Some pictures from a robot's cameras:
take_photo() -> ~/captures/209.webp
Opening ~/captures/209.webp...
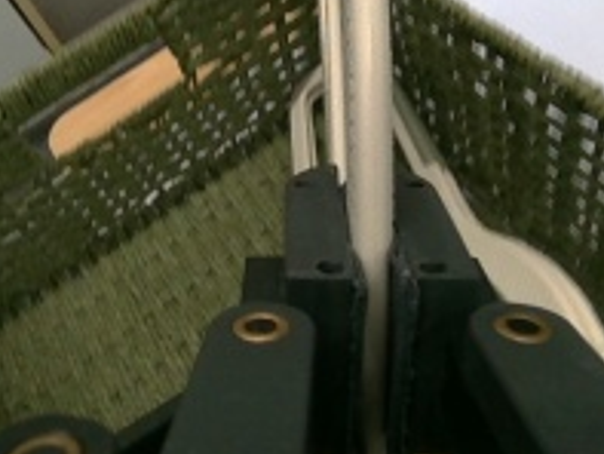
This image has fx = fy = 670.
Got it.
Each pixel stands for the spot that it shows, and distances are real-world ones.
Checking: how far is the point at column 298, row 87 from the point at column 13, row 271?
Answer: Estimated: 18.7 cm.
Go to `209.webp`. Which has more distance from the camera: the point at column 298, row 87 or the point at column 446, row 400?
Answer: It's the point at column 298, row 87.
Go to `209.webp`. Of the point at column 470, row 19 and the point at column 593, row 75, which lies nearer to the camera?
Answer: That would be the point at column 470, row 19.
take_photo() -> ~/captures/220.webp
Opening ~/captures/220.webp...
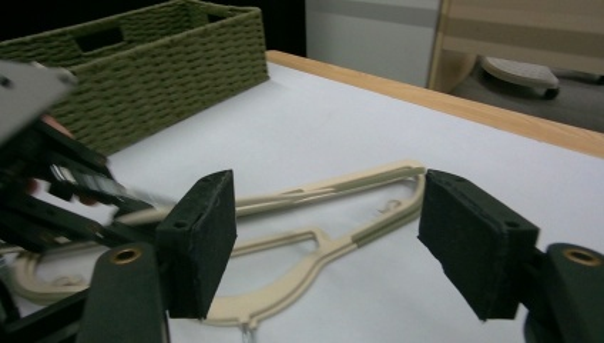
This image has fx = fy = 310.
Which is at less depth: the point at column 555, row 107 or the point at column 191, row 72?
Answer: The point at column 191, row 72.
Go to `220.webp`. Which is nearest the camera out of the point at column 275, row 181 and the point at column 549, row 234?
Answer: The point at column 549, row 234, by the look of it.
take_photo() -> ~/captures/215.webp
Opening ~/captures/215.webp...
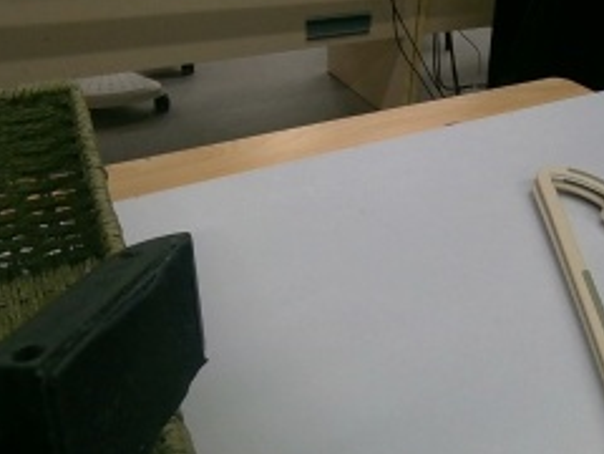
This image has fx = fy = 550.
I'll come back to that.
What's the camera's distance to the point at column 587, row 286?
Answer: The point at column 587, row 286 sits about 34.4 cm away.
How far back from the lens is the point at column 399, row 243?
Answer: Somewhere near 40.2 cm.
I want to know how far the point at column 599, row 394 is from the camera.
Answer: I'd say 28.6 cm.
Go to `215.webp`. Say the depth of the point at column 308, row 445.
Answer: Estimated at 27.4 cm.
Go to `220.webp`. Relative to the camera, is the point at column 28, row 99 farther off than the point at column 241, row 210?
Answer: No
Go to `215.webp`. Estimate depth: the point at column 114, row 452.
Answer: Somewhere near 7.2 cm.
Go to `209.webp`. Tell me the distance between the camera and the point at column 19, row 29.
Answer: 134.1 cm or so.
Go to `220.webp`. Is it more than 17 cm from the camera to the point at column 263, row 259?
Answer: Yes
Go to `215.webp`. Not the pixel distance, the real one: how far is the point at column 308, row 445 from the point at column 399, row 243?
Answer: The distance is about 17.4 cm.
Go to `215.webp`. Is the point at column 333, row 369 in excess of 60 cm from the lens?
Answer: No
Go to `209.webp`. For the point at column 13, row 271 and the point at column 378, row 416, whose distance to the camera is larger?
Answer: The point at column 13, row 271 is more distant.
